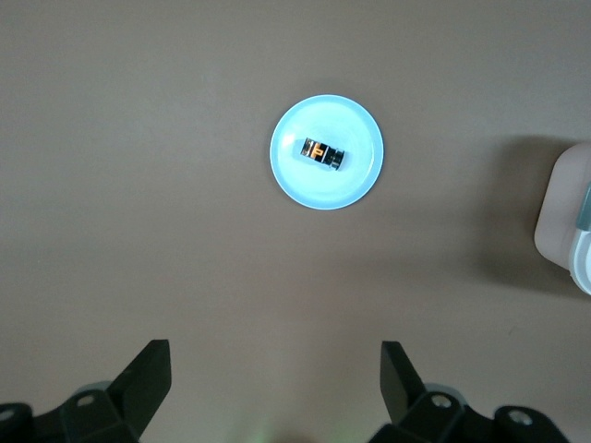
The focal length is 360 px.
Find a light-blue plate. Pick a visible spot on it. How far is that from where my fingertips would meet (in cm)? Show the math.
Where the fingertips would meet: at (275, 360), depth ≈ 16.4 cm
Light-blue plate: at (333, 120), depth ≈ 58.6 cm
Forward = object depth − fingertip depth = 58.6 − 16.4 = 42.2 cm
Right of the fingertips ≈ 6.8 cm
Down from the fingertips ≈ -23.4 cm
Total distance = √(forward² + right² + down²) = √(42.2² + 6.8² + (-23.4)²) = 48.7 cm
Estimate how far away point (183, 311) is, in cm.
67.2
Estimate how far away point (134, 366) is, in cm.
12.5
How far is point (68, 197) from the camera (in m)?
0.649
